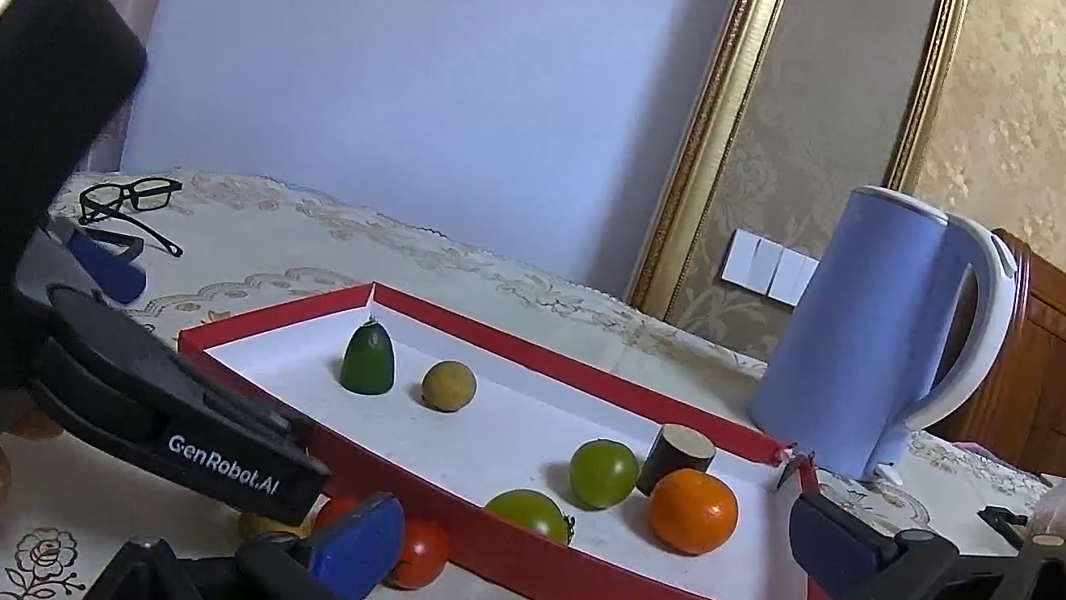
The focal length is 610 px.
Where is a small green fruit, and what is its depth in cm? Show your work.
Position in the image: (369, 353)
Edge pixels: (366, 323), (366, 394)
Size in the image = 394 - 323 = 71 px
Real size ≈ 4.0 cm
Distance = focal length × real size / size in the image = 610 × 4.0 / 71 = 34.4 cm
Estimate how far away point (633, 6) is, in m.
0.96
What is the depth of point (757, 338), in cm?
102.7
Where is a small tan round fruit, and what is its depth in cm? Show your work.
Position in the image: (450, 382)
Edge pixels: (429, 405), (467, 367)
Size in the image = √((467 - 429)² + (405 - 367)²) = 54 px
Real size ≈ 3.1 cm
Distance = focal length × real size / size in the image = 610 × 3.1 / 54 = 35.0 cm
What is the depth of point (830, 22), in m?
0.88
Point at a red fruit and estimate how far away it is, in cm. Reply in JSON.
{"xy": [423, 557], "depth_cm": 19.7}
